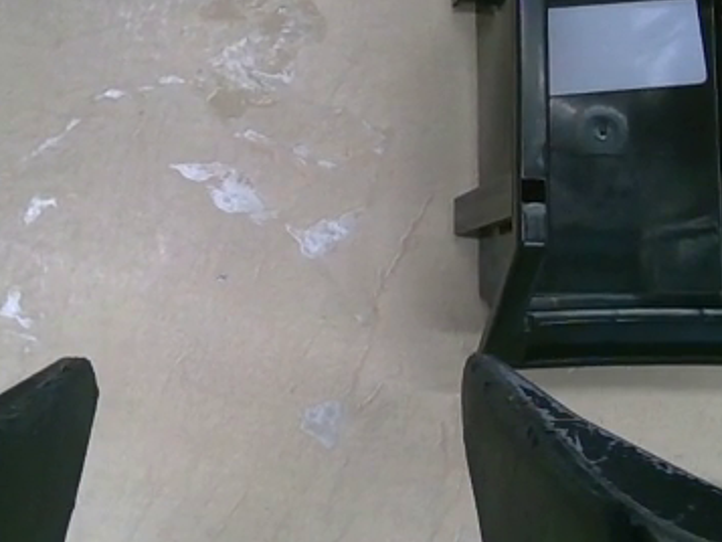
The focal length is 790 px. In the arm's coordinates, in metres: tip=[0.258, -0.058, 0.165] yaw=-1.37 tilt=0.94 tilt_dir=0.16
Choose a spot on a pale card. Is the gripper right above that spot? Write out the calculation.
Pale card: at (627, 23)
Where the gripper would land: (270, 352)
Offset right in the image ≈ 0.140 m
Offset up in the image ≈ 0.129 m
Image right, in the arm's axes = (cos(yaw), sin(yaw)) = (cos(-1.37), sin(-1.37)) = (0.199, -0.980)
Image up, in the arm's axes = (-sin(yaw), cos(yaw)) = (0.980, 0.199)
Move = offset right × image right + offset up × image up = 0.140 × (0.199, -0.980) + 0.129 × (0.980, 0.199) = (0.154, -0.112) m
Goal = tip + move = (0.258, -0.058) + (0.154, -0.112) = (0.412, -0.170) m
Length of the move = √(0.154² + (-0.112)²) = 0.190 m
Lined up (within 0.02 m)? 0.190 ≥ 0.02, so no
